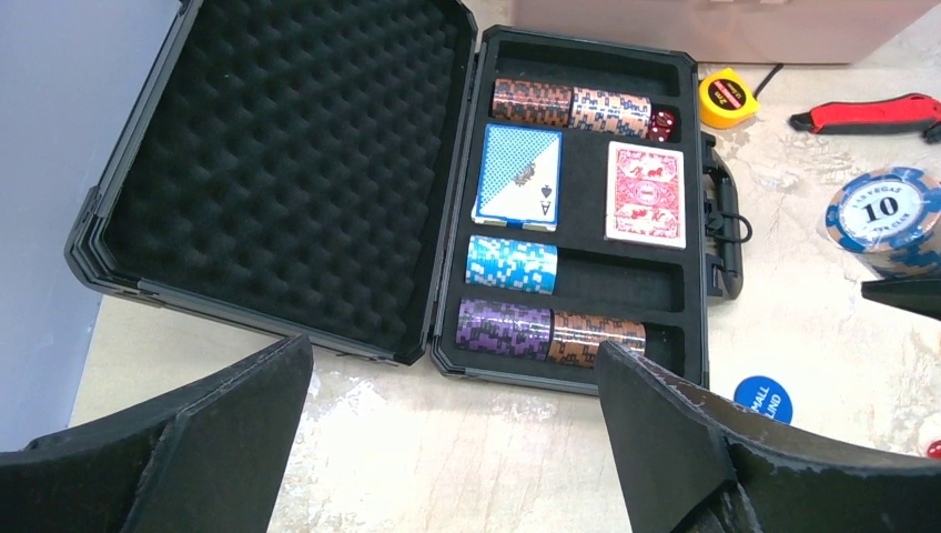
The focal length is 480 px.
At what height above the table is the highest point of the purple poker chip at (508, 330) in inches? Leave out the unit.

2.7

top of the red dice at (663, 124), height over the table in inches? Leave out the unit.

2.0

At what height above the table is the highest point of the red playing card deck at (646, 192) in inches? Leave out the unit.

2.4

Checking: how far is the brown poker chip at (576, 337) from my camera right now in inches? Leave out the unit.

13.6

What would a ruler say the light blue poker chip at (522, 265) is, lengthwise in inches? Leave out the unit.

2.7

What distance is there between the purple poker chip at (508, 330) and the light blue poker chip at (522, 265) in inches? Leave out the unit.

2.0

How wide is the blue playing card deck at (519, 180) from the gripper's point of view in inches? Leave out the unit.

2.5

